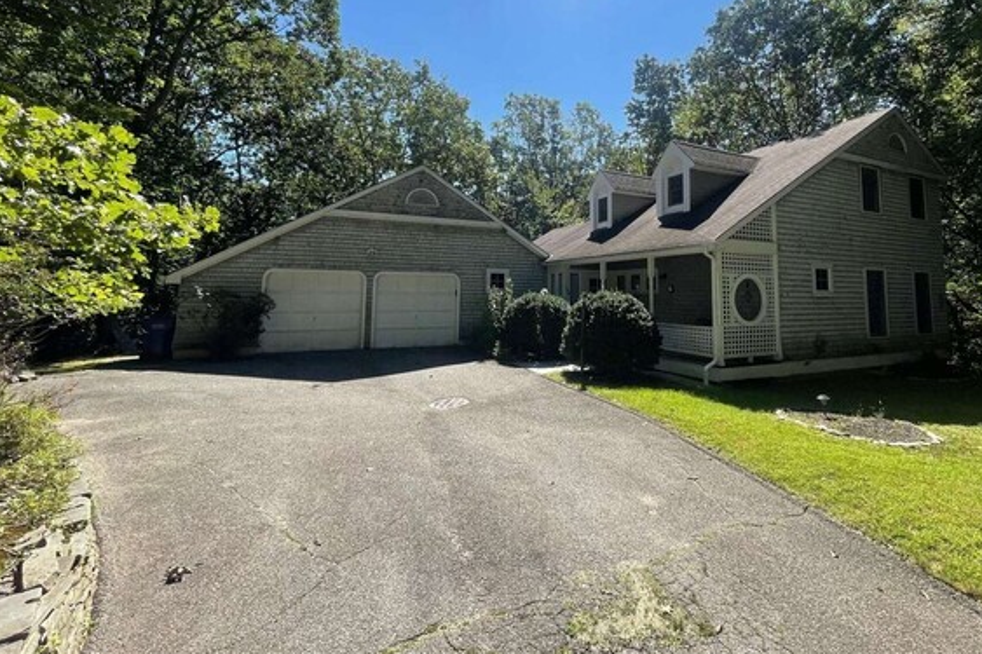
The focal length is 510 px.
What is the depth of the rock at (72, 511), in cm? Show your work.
Edges: (54, 519), (91, 519)
True span ≈ 28.6 cm
Apparent span = 91 − 54 = 37 px
Distance = focal length × true span ÷ apparent span = 510 × 28.6 ÷ 37 = 394.2 cm
